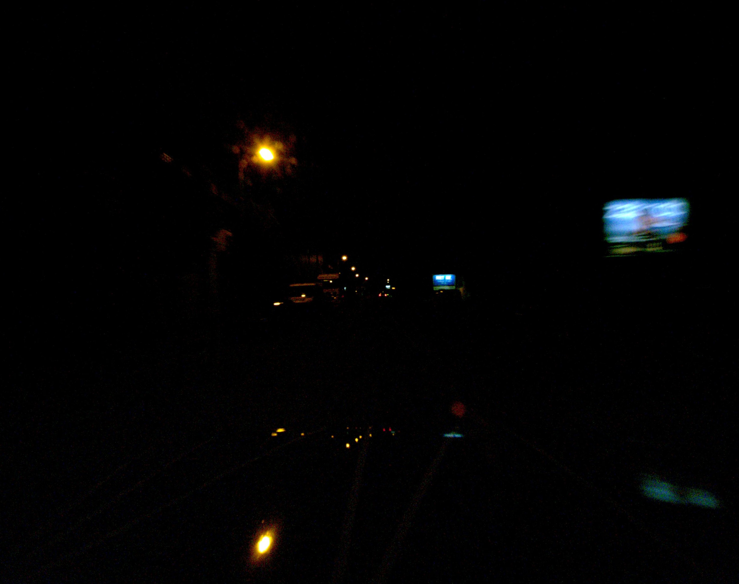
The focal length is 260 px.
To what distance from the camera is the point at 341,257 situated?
57.7 m

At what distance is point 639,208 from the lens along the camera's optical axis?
1140 centimetres

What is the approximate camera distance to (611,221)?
37.4ft

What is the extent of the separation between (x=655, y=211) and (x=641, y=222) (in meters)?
0.76

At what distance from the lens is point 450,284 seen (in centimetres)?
4340

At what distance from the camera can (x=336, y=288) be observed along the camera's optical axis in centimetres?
2583

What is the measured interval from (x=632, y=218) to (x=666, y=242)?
1.84 metres

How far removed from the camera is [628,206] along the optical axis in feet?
37.5

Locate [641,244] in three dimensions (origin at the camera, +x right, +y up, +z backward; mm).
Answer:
(11956, 2203, -11445)

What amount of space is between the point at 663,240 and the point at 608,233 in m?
2.43

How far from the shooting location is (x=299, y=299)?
15529 millimetres

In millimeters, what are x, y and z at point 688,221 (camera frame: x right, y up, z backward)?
(13915, 3202, -11355)

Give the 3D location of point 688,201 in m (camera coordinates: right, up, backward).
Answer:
(13.88, 4.07, -11.33)

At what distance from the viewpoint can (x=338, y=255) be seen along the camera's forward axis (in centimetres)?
5769

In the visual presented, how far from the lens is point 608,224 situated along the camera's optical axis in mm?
11416

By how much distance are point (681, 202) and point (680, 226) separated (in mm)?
1010
